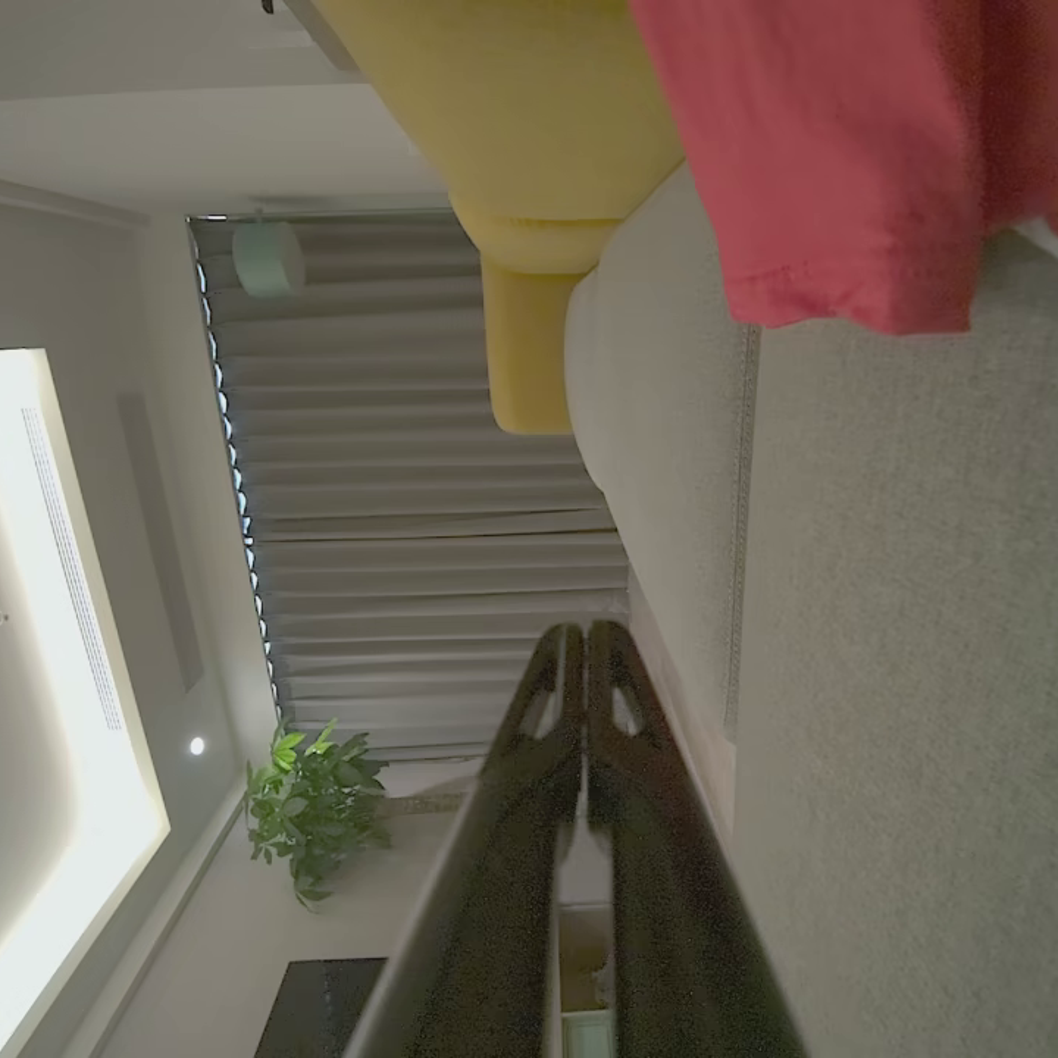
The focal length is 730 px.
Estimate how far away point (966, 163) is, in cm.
12.8
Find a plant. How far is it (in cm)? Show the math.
Pixel: (313, 795)
Opposite edges: (252, 858), (371, 759)
Apparent span = sqrt((371 - 252)^2 + (858 - 759)^2) = 155 px
Real span: about 71.1 cm
Distance from the camera = focal length * real span / apparent span = 730 * 71.1 / 155 = 334.9 cm
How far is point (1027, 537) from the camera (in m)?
0.165
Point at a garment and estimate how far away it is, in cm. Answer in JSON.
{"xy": [901, 127], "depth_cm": 13.6}
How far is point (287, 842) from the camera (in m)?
3.319
